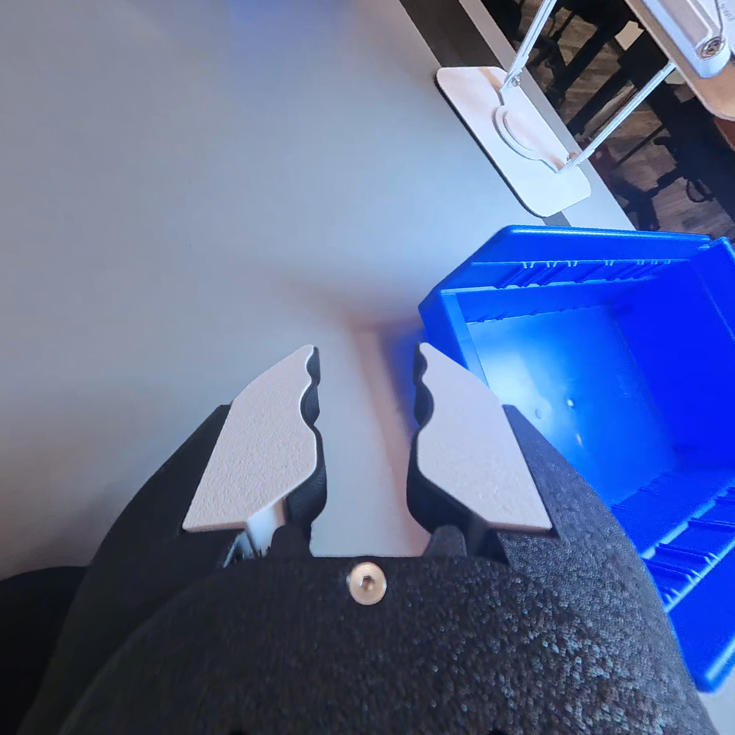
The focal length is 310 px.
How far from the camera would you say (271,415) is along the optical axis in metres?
0.09

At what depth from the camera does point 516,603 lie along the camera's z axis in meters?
0.05

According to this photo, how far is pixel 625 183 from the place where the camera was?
187.2 cm

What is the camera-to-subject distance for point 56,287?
0.17 metres

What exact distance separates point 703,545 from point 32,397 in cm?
39.0

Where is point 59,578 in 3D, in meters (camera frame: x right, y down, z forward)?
(-0.130, 0.089, 0.131)

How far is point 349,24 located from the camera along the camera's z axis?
0.34 m

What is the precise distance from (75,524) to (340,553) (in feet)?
0.43

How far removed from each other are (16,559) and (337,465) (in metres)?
0.15

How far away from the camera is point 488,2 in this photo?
160.5 cm

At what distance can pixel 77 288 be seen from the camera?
173mm

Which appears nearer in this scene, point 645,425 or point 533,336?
point 533,336

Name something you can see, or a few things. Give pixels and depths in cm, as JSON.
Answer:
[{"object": "black padded chair", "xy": [31, 588], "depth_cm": 12.5}, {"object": "grey table", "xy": [179, 198], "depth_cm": 21.1}]

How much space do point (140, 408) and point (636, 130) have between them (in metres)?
3.90

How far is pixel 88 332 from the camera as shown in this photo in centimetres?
16.9

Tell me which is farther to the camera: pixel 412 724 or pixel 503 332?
pixel 503 332

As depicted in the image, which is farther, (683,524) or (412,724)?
(683,524)

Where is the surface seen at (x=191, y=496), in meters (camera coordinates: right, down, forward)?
(-0.038, 0.028, 0.067)
